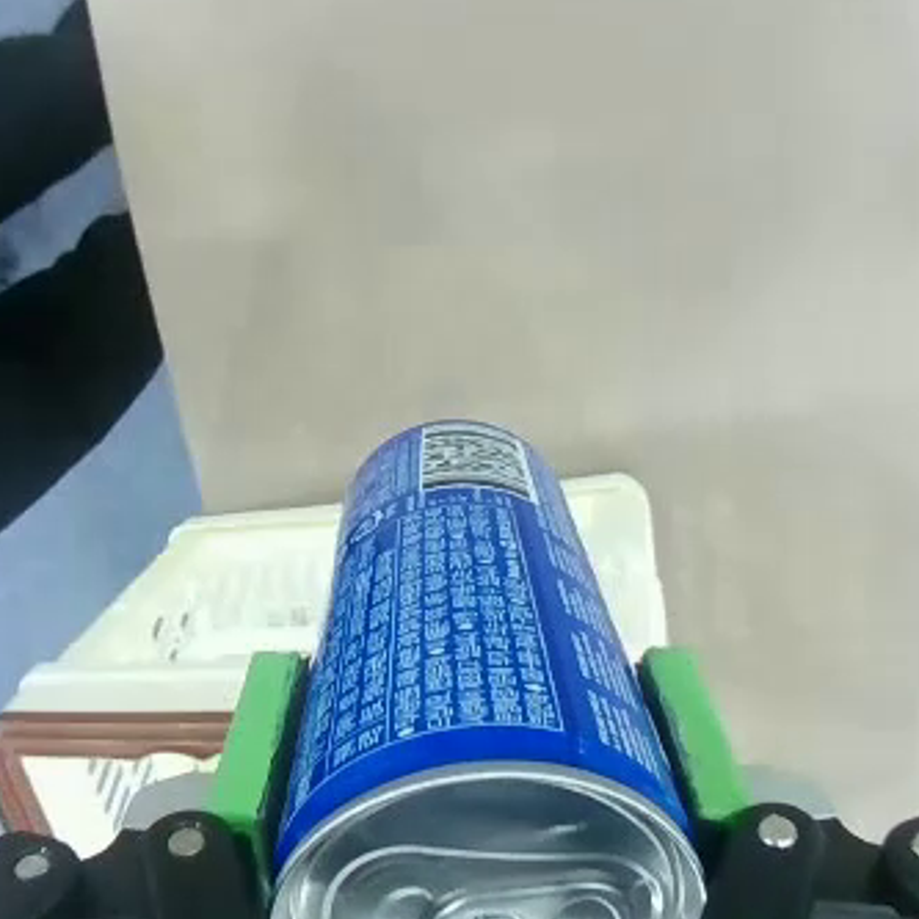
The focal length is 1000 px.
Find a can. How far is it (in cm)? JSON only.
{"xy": [492, 878], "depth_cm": 10.1}
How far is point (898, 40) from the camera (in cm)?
38.8
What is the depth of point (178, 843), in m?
0.099
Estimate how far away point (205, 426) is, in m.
0.514
